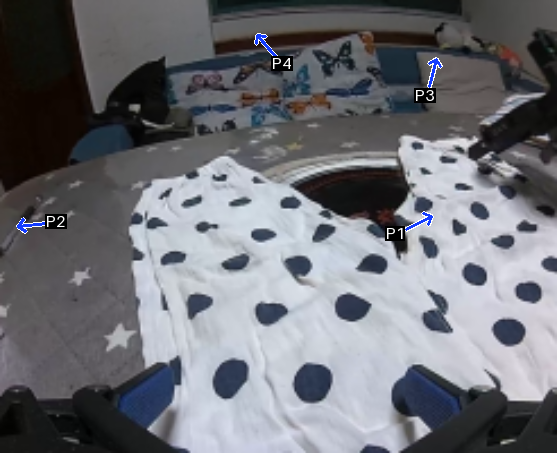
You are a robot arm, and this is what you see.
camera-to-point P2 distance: 397 millimeters
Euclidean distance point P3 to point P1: 2044 millimeters
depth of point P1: 293 millimeters
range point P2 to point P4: 2343 millimeters
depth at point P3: 1876 millimeters
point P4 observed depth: 2310 millimeters
